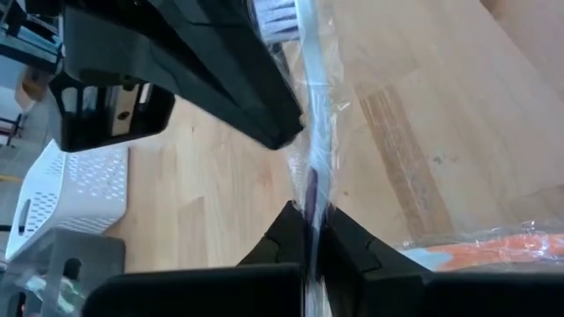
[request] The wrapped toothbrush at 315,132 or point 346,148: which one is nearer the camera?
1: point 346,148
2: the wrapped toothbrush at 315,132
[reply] 2
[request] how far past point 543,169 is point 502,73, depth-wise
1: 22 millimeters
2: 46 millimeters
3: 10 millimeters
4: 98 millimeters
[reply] 1
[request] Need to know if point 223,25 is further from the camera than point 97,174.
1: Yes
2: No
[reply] 2
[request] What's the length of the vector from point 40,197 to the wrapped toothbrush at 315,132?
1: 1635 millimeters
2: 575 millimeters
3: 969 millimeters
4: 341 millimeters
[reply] 2
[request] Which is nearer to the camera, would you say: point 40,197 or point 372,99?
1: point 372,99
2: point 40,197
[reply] 1
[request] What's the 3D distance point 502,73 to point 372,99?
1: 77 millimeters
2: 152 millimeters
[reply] 1
